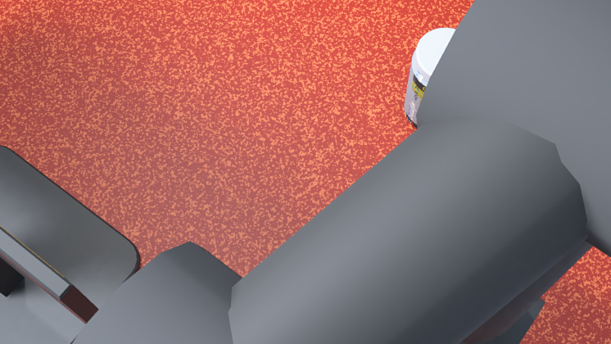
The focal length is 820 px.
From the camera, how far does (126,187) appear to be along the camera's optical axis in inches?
33.47

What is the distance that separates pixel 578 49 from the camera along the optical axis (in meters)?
0.232

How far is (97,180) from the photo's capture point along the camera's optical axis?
0.854 meters

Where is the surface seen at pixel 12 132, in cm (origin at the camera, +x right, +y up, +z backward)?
(-31.3, 4.2, -87.9)

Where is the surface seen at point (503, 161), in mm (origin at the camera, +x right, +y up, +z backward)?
(58, 3, -242)

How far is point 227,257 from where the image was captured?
2.680 ft

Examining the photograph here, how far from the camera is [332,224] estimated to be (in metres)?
0.259

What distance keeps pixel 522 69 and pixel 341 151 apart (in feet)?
2.046

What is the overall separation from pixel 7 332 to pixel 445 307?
63.6cm

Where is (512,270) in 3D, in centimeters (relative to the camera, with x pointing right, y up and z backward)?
(6.3, -3.0, -24.9)

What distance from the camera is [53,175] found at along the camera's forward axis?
0.858m

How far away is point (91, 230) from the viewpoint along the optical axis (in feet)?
2.695

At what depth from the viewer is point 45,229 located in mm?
823

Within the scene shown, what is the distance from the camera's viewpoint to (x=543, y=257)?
9.86 inches

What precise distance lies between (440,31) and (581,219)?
1.817 feet
